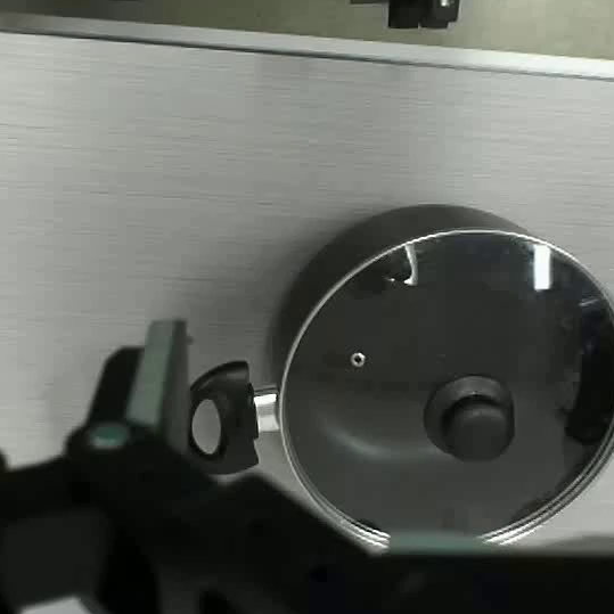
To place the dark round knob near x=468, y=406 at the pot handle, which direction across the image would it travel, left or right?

left

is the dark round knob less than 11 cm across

yes

